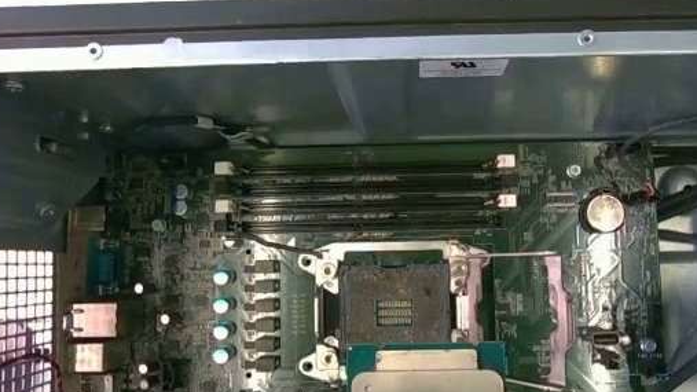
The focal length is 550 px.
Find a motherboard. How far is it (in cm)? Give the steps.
Location: (245, 266)
Edge pixels: (72, 316), (659, 313)
Size in pixels = √((659 − 72)² + (316 − 313)²) = 587 px
Physical size ≈ 30.0 cm
Depth = focal length × physical size ÷ size in pixels = 550 × 30.0 ÷ 587 = 28.1 cm
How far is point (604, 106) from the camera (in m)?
0.240
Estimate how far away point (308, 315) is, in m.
0.294
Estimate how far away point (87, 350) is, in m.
0.267
